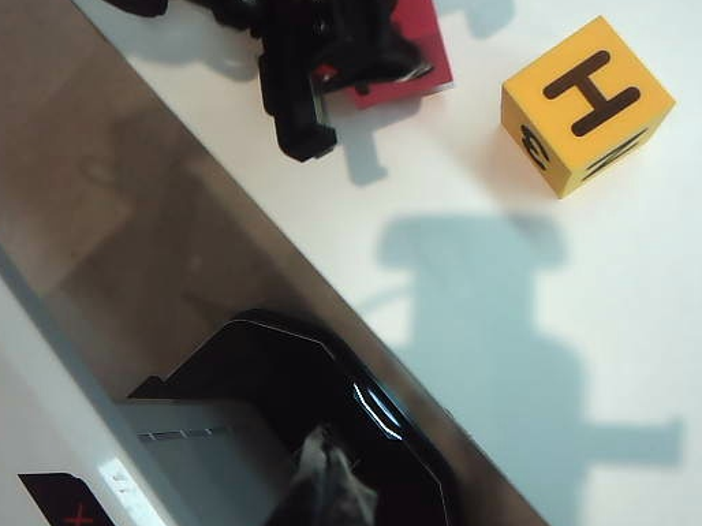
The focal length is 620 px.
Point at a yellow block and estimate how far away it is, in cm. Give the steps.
Pixel: (585, 105)
Opposite edges: (522, 147), (643, 63)
Size in the image = √((643 - 522)² + (147 - 63)²) = 147 px
Physical size ≈ 6.3 cm
Depth = focal length · physical size / size in the image = 620 · 6.3 / 147 = 26.6 cm
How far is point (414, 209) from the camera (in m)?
0.314
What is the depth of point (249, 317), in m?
0.999
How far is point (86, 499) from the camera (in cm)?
32.6
